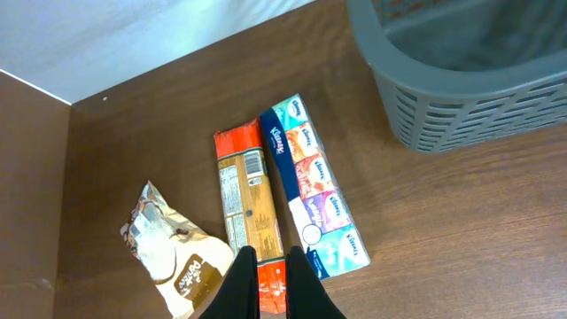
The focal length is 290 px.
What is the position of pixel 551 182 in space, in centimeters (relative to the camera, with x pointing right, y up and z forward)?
(34.6, -2.9, 36.8)

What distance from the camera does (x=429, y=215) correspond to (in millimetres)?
400

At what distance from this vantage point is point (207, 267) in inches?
17.70

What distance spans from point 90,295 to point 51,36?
1.608 feet

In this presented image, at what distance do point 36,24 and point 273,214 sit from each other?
0.54 metres

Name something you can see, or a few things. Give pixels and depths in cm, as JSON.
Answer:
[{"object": "crinkled pouch", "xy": [173, 258], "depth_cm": 46.9}, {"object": "long cardboard box", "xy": [249, 199], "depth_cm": 45.7}]

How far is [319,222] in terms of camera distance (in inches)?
15.31

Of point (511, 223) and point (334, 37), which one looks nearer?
point (511, 223)

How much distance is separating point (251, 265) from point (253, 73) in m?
0.53

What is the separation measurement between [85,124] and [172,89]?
244 mm

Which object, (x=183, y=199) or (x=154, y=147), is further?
(x=154, y=147)

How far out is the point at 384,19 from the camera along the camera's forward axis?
0.46 metres

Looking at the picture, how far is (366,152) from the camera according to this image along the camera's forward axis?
1.489 ft

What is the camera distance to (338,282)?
410mm

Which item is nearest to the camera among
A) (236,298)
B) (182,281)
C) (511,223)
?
(236,298)

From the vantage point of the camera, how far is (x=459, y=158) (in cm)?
41.0

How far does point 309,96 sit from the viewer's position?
51.4cm

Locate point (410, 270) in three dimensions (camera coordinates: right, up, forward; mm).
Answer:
(171, -150, 388)
